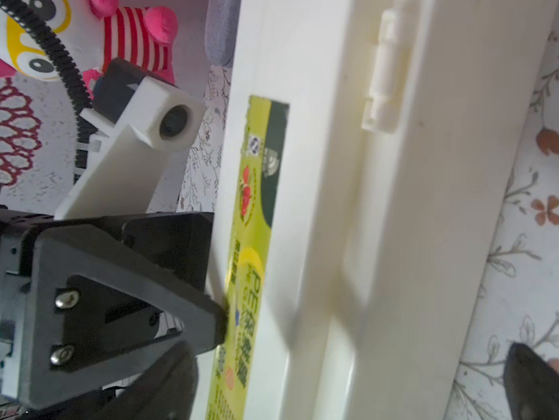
Tell me the distance from the viewpoint to point (x=170, y=24).
42.7 cm
Let me know the depth of point (x=49, y=148).
55.8 cm
Looking at this photo, what's the depth of point (x=398, y=367)?
11.9 cm
